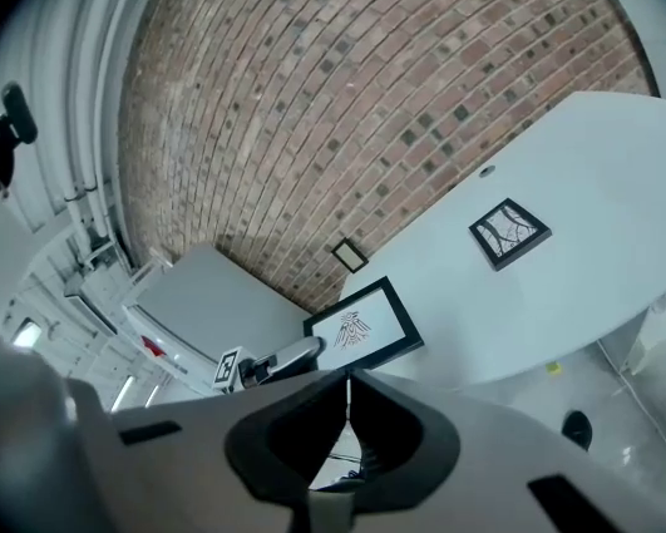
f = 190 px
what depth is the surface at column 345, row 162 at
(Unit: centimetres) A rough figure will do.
Depth: 64 cm.
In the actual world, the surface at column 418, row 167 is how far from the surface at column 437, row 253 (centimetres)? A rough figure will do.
My estimate is 34 cm.
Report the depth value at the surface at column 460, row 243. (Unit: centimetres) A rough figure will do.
Its depth is about 38 cm.
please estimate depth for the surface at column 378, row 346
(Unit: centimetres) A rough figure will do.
That's 20 cm.
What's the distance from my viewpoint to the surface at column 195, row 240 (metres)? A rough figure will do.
The camera is 1.12 m from the surface at column 195, row 240.
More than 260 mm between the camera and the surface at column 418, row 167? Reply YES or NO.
YES
